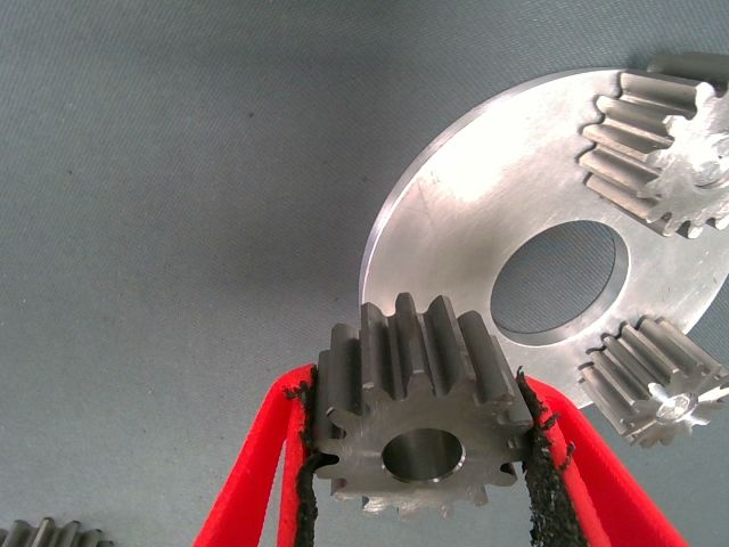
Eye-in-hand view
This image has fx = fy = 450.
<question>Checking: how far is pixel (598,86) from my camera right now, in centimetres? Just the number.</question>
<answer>12.2</answer>
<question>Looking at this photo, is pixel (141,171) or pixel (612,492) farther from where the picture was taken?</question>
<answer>pixel (141,171)</answer>
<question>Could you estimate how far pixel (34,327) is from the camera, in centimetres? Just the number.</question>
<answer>13.6</answer>
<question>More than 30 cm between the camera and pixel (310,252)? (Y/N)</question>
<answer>N.</answer>
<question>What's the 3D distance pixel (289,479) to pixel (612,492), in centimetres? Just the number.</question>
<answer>5.0</answer>
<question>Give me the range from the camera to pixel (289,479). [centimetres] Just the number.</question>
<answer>7.2</answer>
